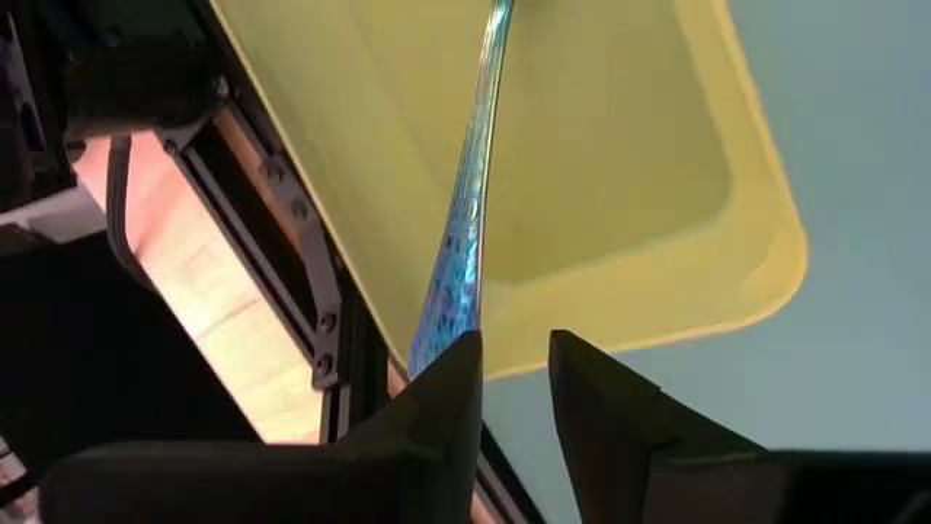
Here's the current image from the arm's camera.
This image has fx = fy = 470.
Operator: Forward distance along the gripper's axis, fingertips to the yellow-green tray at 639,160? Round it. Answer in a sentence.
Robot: The gripper's remaining advance to be level with the yellow-green tray at 639,160 is 3 inches.
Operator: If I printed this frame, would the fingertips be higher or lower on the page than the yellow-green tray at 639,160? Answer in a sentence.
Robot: The fingertips are lower in the frame.
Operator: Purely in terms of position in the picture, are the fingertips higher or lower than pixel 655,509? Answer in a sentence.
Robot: The fingertips are higher in the picture.
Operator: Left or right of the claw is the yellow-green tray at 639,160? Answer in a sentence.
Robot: Horizontally, the yellow-green tray at 639,160 is offset from the gripper to the right.
